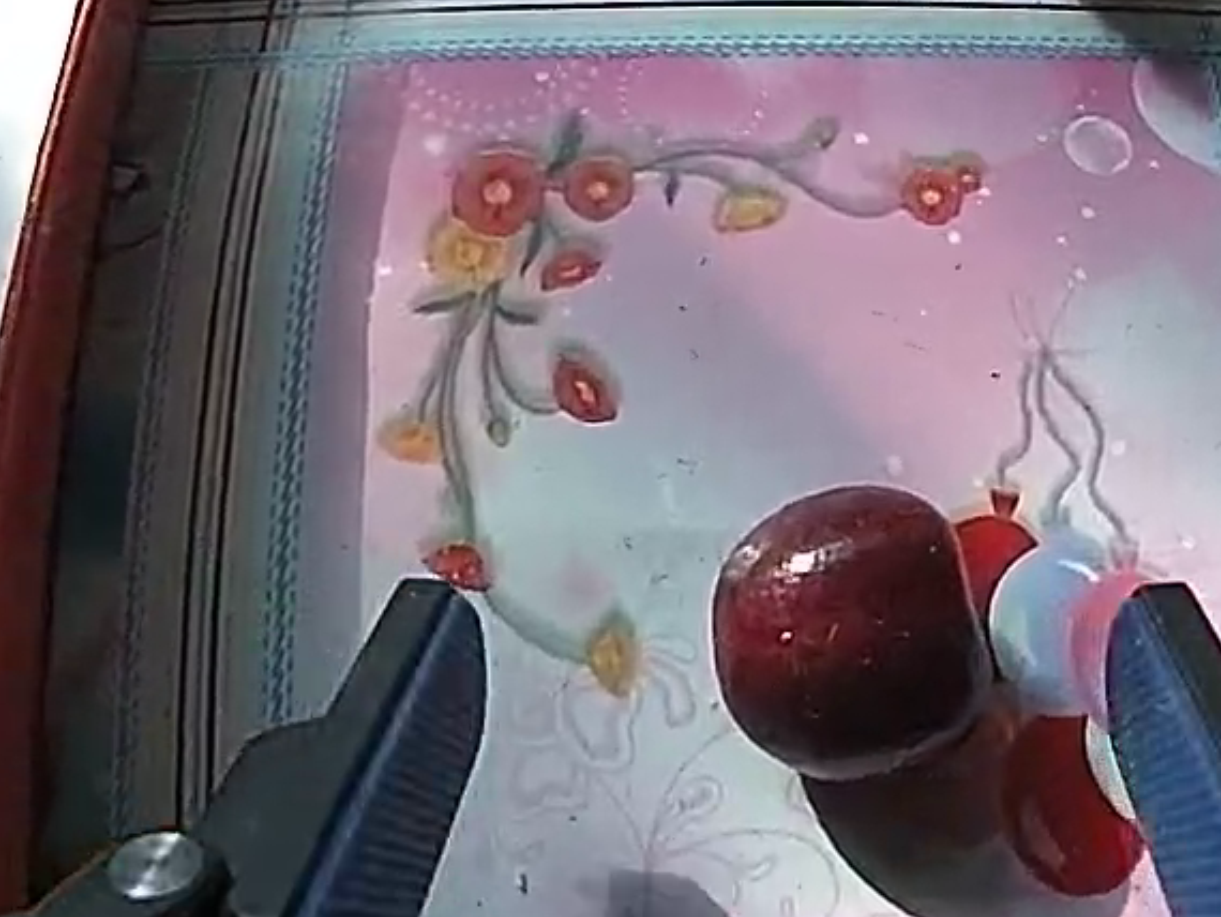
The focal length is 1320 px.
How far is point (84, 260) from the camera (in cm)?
14.6
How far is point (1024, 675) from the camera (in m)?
0.143
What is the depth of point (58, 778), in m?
0.126
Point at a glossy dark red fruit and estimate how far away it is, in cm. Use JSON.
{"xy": [851, 667], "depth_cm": 12.1}
